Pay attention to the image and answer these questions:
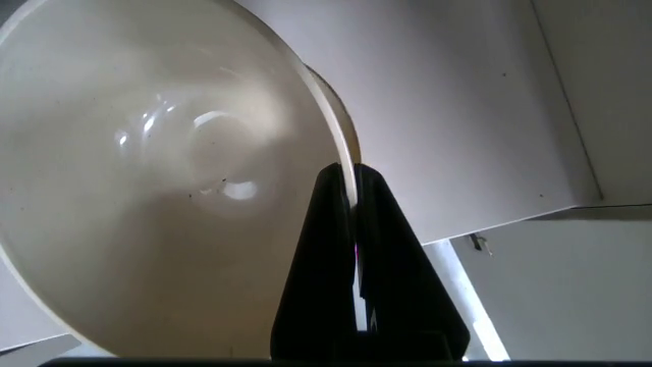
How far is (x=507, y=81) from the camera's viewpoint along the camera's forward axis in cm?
20.1

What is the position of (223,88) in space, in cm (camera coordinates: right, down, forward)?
(-5.0, -4.7, 16.4)

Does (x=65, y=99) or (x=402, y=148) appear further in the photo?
(x=402, y=148)

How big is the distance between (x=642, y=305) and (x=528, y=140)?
111mm

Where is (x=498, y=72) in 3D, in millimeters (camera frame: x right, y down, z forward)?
(106, -68, 201)

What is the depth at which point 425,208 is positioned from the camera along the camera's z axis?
20.6 centimetres

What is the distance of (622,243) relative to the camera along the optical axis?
18.0cm

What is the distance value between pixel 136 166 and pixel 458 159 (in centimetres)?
18.5

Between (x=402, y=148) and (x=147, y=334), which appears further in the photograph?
(x=402, y=148)

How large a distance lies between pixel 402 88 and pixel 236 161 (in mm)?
108

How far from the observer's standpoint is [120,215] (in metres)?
0.173

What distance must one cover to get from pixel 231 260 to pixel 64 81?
114mm

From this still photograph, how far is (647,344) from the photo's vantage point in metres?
0.195

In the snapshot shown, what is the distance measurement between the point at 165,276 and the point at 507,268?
12.41 inches

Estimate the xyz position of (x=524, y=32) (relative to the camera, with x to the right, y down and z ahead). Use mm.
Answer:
(121, -92, 200)

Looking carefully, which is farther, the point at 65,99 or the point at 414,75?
the point at 414,75

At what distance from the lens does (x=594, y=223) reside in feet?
0.637

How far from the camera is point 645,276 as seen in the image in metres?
0.176

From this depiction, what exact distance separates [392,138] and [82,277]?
178 millimetres

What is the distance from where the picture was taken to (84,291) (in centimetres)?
15.2

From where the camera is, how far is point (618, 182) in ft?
0.594
